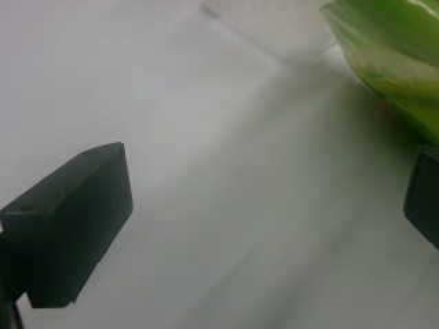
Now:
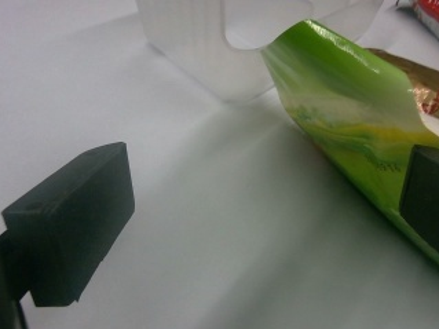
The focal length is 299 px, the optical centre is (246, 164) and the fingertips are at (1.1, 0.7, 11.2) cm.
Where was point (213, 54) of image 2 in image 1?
[273, 12]
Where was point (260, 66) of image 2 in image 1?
[322, 23]
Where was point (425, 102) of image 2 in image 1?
out of view
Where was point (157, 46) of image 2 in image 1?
[211, 8]
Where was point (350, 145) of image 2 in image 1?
[432, 101]
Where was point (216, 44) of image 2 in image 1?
[277, 1]
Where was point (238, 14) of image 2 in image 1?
out of view
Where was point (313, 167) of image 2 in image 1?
[386, 126]
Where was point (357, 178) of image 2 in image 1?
out of view
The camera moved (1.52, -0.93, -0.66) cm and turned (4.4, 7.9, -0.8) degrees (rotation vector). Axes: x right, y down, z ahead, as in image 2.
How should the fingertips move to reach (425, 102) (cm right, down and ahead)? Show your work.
Match in image 1: out of view, so can't triangulate
Depth by eye: about 22.8 cm
Right of the camera: about 13.8 cm
Down from the camera: about -4.8 cm
Offset = (right, down, depth) - fingertips = (13.8, -4.8, 22.8) - (1.1, 0.7, 11.2) = (12.7, -5.5, 11.6) cm
Is that point where the fingertips would close? no
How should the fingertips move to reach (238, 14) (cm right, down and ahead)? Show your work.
Match in image 1: out of view, so can't triangulate
Depth by eye: about 31.1 cm
Right of the camera = (x - centre x) * depth / focal length = (238 - 246) * 31.1 / 299 = -0.8 cm
Down from the camera = (y - centre y) * depth / focal length = (14 - 164) * 31.1 / 299 = -15.6 cm
Offset = (right, down, depth) - fingertips = (-0.8, -15.6, 31.1) - (1.1, 0.7, 11.2) = (-1.9, -16.3, 19.9) cm
Is that point where the fingertips would close? no
